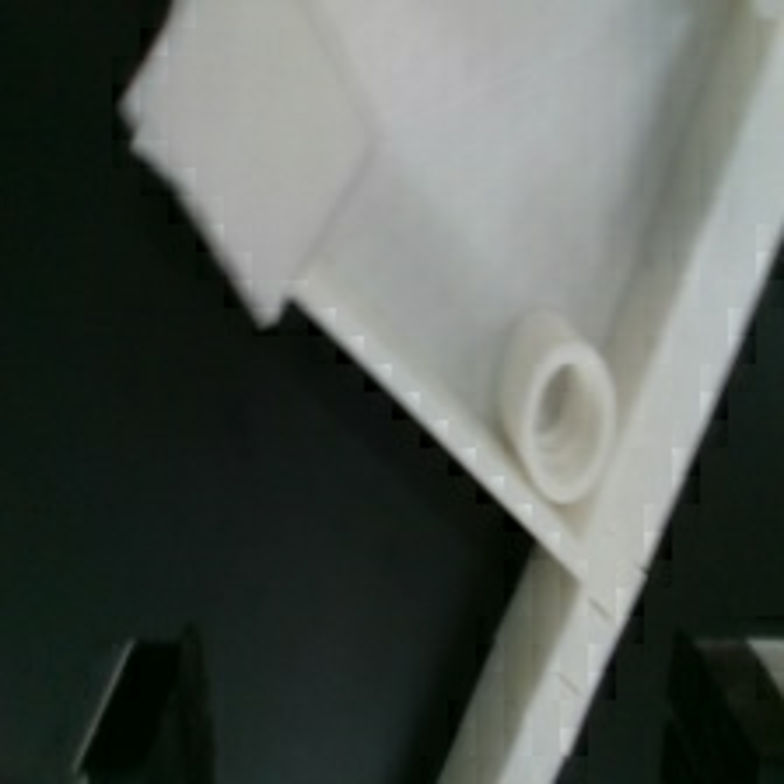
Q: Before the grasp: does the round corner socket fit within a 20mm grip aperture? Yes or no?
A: no
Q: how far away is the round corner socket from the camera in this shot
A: 197mm
